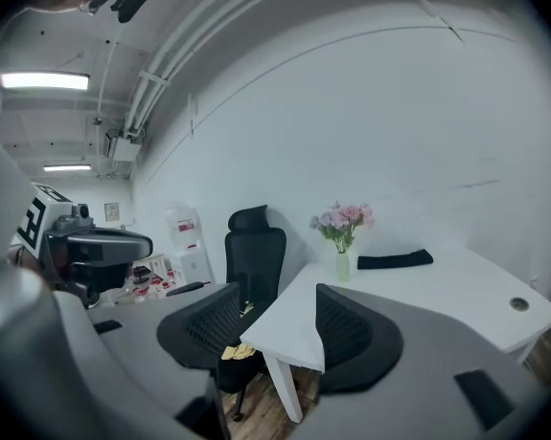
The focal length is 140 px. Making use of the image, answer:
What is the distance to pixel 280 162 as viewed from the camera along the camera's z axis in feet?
2.762

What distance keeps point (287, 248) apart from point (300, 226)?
16.8cm

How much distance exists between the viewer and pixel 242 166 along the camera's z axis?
3.237ft

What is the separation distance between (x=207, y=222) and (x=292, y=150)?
3.233ft

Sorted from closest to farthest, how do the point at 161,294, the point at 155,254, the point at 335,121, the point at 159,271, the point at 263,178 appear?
the point at 335,121 < the point at 263,178 < the point at 161,294 < the point at 155,254 < the point at 159,271

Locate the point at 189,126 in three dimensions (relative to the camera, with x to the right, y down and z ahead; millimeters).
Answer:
(-961, -1034, 1300)

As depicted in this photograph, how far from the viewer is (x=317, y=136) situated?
27.93 inches

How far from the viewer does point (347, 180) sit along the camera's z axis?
67.4 cm

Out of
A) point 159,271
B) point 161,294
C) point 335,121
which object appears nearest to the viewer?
point 335,121

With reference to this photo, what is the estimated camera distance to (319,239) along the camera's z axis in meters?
0.795

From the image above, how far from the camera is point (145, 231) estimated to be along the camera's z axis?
2732 mm

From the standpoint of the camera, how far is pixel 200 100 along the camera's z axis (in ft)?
3.857

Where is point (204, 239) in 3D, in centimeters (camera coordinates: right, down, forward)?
(-70.2, 19.7, 134.7)

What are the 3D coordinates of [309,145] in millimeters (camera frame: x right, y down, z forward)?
(187, -414, 742)

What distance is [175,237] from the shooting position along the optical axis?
1.230 meters

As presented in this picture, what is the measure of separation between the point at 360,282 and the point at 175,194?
198.8cm

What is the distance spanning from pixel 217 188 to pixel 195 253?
26.31 inches

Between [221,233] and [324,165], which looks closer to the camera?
[324,165]

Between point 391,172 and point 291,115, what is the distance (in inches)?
25.27

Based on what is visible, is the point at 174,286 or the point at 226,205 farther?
the point at 174,286

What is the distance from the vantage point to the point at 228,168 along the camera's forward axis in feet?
3.483

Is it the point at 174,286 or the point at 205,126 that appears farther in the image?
the point at 174,286

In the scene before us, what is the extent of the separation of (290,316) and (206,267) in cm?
121.6
